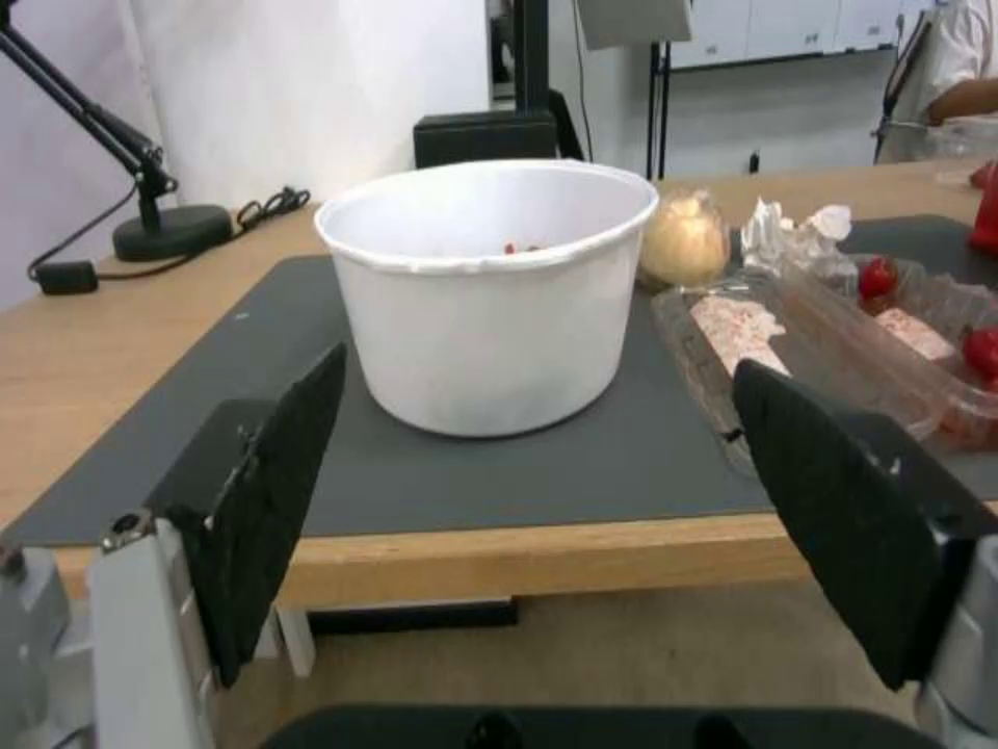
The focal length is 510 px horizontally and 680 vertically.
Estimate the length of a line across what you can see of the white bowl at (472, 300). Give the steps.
True size ≈ 17.1 cm
Opposite edges: (350, 319), (633, 276)
Size in pixels = sqrt((633 - 350)^2 + (319 - 276)^2) = 286 px
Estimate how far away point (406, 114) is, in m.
0.81
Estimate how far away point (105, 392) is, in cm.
37.7
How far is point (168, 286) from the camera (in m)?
0.56
